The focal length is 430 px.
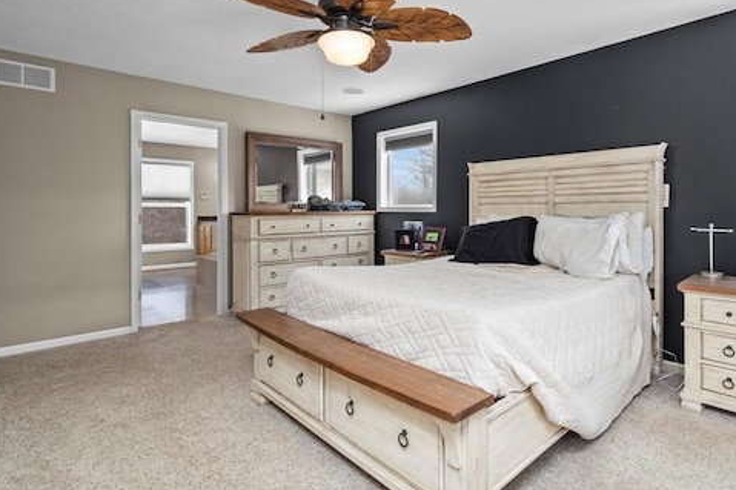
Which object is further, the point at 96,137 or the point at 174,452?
the point at 96,137

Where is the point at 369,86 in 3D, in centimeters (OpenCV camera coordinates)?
(3, -165, 440)

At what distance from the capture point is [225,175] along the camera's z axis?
15.9ft

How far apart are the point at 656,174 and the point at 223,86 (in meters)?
4.07

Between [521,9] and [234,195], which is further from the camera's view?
[234,195]

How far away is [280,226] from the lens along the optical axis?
470cm

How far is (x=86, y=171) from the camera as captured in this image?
157 inches

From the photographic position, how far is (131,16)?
290 cm

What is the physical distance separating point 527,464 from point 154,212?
27.0 ft

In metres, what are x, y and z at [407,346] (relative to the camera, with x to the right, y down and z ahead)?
(0.18, 0.44, 1.93)

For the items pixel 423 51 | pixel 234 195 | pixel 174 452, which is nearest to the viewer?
pixel 174 452

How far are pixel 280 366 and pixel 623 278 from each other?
2147 mm

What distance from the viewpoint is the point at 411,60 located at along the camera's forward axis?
3.62 metres

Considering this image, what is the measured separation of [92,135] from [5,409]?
2344 mm

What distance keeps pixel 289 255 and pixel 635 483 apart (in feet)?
12.1

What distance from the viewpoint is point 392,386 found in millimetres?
1625

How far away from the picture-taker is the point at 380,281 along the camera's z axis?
245cm

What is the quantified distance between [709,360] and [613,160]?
4.85 feet

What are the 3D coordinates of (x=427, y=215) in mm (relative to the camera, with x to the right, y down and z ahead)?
(701, -343, 4896)

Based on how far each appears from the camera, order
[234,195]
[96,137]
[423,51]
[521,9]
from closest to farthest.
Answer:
1. [521,9]
2. [423,51]
3. [96,137]
4. [234,195]

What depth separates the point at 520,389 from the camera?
174 centimetres

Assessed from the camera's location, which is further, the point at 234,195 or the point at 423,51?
the point at 234,195

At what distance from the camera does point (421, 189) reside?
507cm
